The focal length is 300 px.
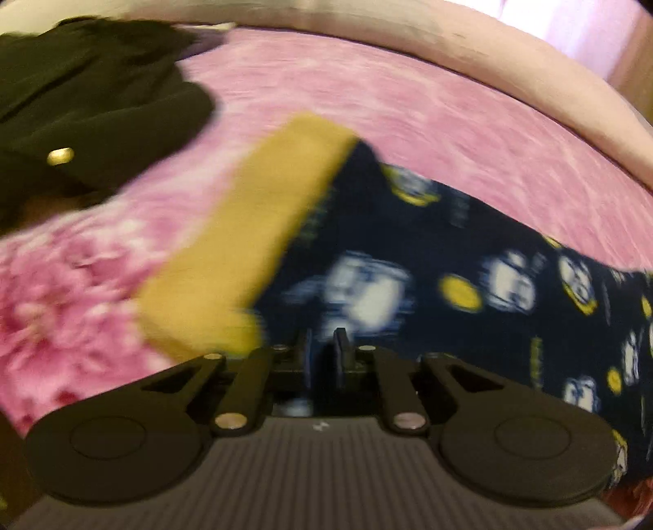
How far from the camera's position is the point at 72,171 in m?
0.203

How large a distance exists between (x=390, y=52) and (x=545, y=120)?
342 mm

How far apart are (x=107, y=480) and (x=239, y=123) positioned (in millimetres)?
340

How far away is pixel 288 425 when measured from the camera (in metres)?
0.062

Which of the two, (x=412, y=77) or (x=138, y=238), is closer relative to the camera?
(x=138, y=238)

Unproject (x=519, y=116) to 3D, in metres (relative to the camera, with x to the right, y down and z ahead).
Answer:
(0.353, -0.288, 0.432)

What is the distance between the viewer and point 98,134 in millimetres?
216

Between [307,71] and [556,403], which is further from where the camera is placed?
[307,71]

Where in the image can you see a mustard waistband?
[245,245]

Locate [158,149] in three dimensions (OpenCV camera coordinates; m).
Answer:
(-0.173, -0.126, 0.262)

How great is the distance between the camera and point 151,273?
0.209 meters

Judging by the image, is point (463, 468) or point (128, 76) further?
point (128, 76)

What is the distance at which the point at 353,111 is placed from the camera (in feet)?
1.112

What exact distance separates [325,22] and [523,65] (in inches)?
16.23

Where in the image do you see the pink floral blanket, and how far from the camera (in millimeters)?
(449,114), 378 millimeters

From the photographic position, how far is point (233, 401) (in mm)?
70

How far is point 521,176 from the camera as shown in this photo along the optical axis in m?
0.341

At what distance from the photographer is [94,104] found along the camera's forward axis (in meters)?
0.229
